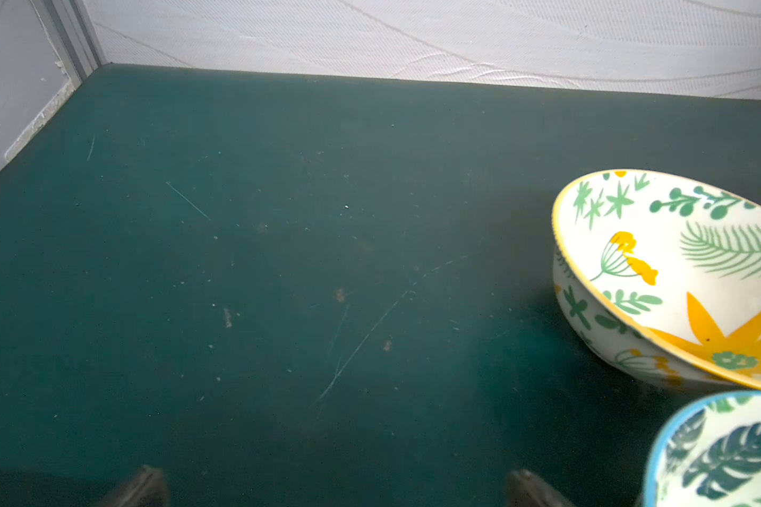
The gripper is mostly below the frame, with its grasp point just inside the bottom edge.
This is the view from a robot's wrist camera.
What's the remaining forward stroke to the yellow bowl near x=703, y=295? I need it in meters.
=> 0.102 meters.
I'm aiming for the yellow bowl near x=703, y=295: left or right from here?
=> Right.
